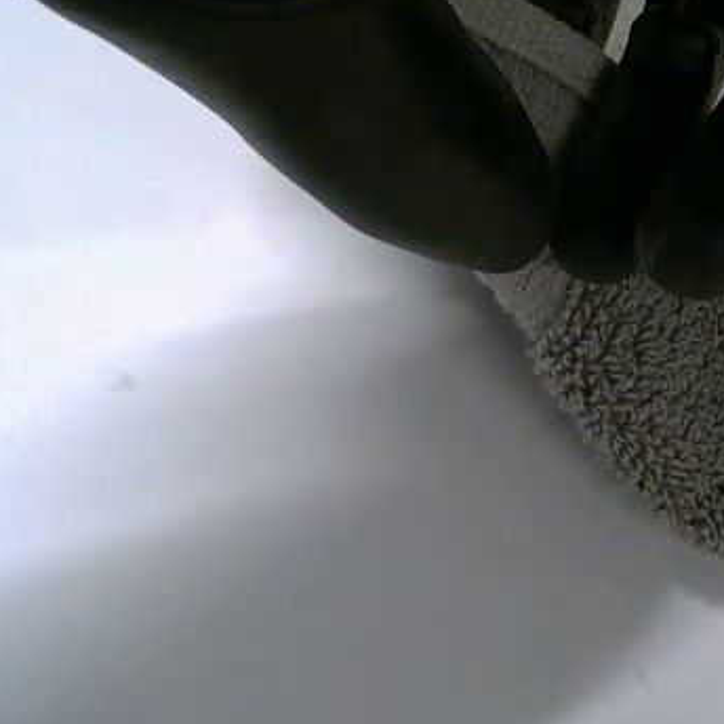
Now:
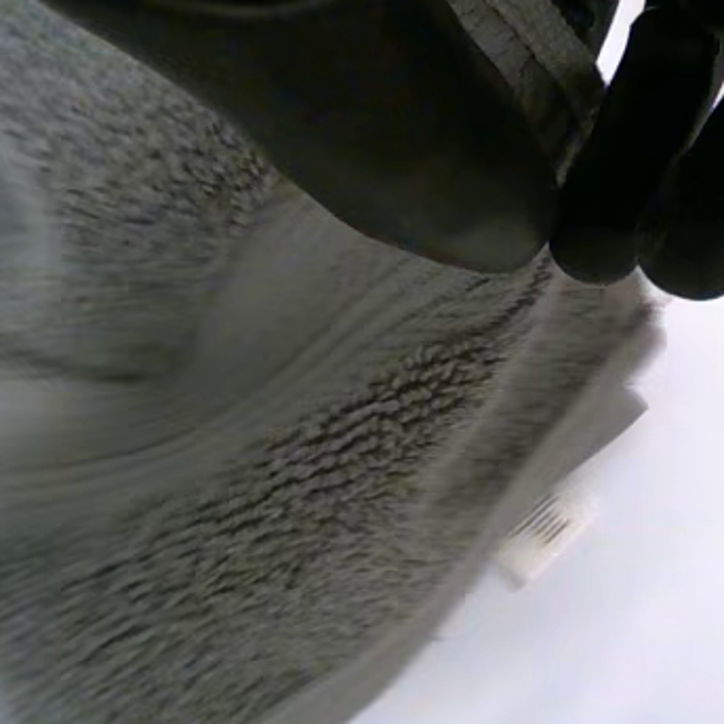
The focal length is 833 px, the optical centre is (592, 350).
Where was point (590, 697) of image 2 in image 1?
out of view
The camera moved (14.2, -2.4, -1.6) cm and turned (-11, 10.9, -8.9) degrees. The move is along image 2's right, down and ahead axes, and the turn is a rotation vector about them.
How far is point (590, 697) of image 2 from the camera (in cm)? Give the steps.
Same point in image 1: out of view, so can't triangulate
Depth by eye ≈ 28.3 cm
